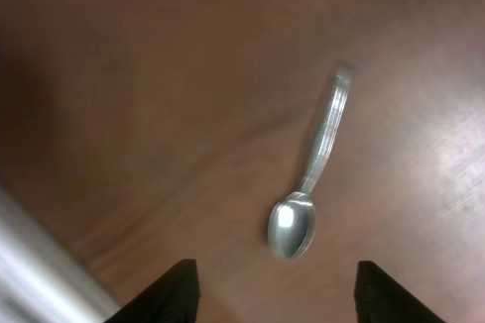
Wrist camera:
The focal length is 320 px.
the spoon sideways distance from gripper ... 13 millimeters right
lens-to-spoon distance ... 227 millimeters
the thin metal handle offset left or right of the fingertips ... 34 millimeters right
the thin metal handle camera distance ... 212 millimeters
